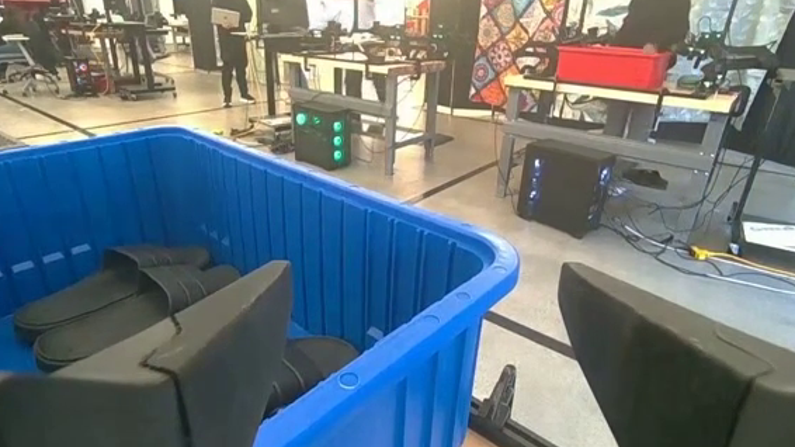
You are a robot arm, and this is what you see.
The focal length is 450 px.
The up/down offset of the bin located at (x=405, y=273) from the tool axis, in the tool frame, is 130mm down.
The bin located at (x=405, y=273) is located 289mm from the end effector's fingertips.
